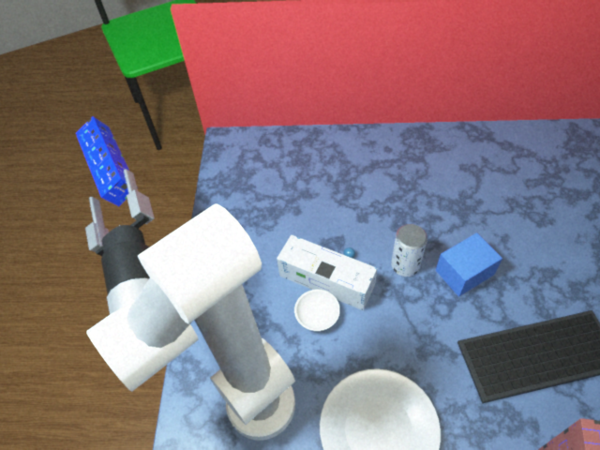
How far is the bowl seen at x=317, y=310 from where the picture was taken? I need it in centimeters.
115.7 cm.
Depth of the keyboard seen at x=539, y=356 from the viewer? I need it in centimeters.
105.8 cm.
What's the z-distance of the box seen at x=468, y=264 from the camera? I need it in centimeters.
112.6 cm.
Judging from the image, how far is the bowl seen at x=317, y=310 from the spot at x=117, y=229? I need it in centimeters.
50.5 cm.
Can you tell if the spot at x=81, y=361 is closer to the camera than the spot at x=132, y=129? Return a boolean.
True
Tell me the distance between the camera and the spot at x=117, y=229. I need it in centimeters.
80.8 cm.
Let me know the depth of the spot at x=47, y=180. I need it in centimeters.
246.8 cm.
